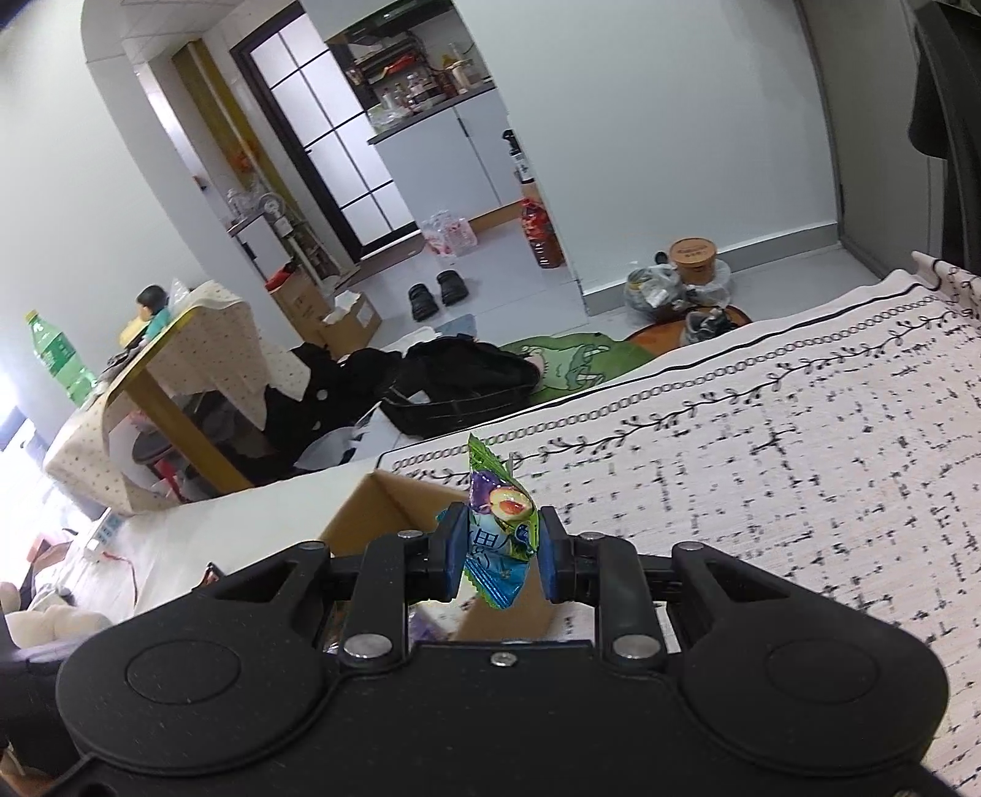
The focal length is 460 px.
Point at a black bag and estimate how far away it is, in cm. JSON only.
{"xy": [471, 383], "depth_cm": 113.2}
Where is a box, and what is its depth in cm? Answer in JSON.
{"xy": [383, 504], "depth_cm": 37.1}
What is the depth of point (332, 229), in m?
2.937
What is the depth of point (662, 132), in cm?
104.9
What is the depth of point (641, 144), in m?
1.083
